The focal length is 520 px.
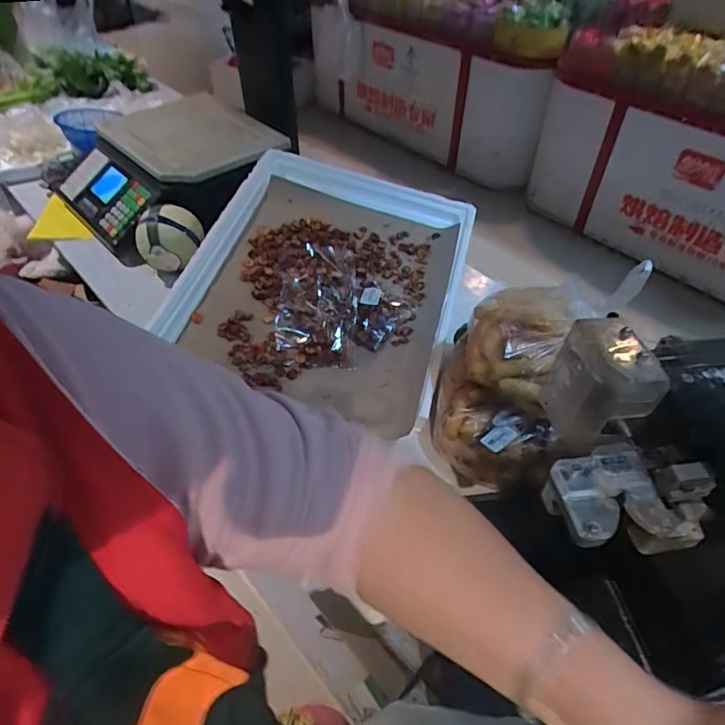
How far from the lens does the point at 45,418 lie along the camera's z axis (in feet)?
0.594

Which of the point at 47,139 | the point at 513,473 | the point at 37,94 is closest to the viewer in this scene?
the point at 513,473

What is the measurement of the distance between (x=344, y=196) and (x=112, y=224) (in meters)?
0.460

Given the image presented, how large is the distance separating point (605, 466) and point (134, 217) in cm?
96.4

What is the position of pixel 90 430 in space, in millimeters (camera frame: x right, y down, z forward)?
(-98, 24, 186)

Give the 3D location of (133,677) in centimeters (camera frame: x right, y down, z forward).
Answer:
(-8.7, 12.0, 19.8)

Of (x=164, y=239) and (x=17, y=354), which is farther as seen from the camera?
(x=164, y=239)

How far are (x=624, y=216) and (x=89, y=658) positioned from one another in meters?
2.437

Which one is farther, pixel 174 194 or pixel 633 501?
pixel 174 194

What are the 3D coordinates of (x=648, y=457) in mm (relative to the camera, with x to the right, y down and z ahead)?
(191, 63, 348)

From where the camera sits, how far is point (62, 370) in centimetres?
19.2

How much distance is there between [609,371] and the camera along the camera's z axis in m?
0.354

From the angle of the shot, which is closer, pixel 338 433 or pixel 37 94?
pixel 338 433

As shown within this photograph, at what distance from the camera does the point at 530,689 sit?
0.829 ft

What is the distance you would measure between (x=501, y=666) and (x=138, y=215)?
0.993 m

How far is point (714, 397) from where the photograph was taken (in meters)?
0.351

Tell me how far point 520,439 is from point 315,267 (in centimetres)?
45.2

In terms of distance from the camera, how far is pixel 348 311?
842 millimetres

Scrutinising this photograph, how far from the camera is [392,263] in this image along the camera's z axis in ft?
3.123

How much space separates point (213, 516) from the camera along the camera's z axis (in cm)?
24.2

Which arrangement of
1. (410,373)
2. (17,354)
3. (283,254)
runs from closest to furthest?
(17,354)
(410,373)
(283,254)

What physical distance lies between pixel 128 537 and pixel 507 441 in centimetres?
55.5

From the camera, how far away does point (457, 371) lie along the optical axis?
715 mm
